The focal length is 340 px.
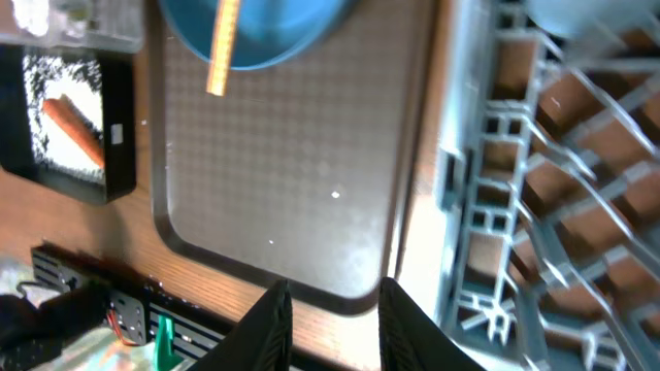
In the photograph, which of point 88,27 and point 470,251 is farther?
point 88,27

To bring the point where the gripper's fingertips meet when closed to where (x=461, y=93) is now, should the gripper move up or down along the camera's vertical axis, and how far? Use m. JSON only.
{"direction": "up", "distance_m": 0.077}

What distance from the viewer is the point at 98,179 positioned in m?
0.464

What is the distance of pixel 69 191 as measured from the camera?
45.5 cm

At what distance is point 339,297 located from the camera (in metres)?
0.319

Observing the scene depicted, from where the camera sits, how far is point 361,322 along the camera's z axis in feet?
1.039

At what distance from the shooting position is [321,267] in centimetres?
32.2

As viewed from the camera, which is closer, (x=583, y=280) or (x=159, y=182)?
(x=583, y=280)

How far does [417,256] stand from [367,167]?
8.5 cm

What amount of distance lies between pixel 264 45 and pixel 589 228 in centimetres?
29.2

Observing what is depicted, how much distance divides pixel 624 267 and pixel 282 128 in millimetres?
278

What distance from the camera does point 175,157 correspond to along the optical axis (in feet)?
1.266

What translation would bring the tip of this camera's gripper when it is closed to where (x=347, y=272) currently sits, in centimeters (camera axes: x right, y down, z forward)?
(1.9, 4.8, 21.6)

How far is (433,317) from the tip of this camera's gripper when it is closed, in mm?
112

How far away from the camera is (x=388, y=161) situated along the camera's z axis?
275mm

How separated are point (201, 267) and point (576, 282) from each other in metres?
0.370

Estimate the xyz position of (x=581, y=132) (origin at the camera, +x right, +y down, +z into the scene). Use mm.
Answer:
(162, -33, 211)

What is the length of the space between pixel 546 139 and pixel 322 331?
0.862 feet

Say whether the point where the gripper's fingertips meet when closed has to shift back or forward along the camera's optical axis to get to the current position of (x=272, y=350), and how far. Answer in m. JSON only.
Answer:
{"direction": "back", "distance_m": 0.022}

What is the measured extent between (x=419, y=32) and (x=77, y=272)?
55.4cm

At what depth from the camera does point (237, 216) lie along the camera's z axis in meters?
0.359

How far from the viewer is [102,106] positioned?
37.1 centimetres

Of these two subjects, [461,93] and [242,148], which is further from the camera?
[242,148]

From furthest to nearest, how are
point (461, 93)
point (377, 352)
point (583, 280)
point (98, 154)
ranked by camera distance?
point (98, 154), point (377, 352), point (583, 280), point (461, 93)

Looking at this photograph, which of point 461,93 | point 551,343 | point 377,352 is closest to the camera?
point 461,93

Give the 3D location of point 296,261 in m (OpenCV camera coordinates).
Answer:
(-0.030, 0.077, 0.334)

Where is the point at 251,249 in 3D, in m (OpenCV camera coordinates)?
(-0.081, 0.071, 0.359)
